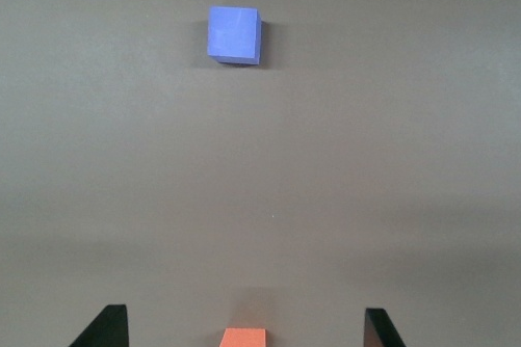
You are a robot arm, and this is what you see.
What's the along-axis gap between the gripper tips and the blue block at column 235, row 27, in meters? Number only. 0.356
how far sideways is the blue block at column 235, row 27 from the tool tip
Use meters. 0.036 left
